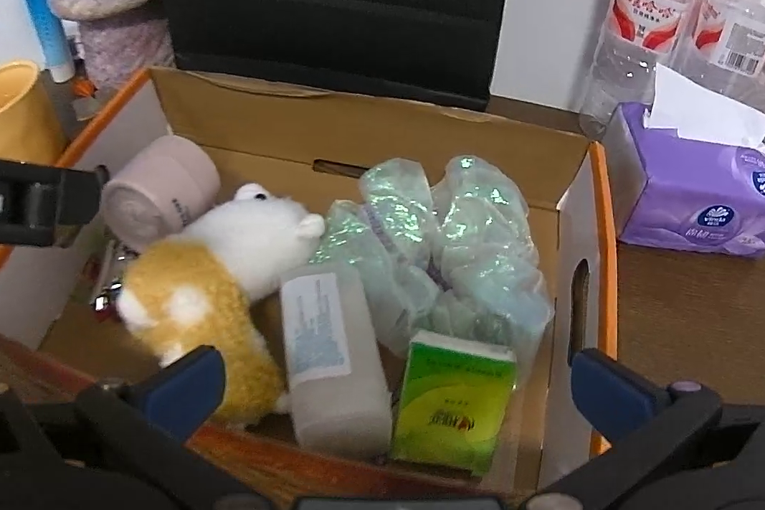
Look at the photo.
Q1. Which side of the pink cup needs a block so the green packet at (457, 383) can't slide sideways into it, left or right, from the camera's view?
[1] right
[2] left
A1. 1

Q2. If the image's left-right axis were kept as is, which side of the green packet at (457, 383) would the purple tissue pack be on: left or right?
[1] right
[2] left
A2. 1

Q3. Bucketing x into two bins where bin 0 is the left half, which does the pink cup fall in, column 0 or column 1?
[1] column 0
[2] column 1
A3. 1

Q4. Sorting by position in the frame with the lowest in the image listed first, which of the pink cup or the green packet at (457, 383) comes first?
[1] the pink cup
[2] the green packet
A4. 2

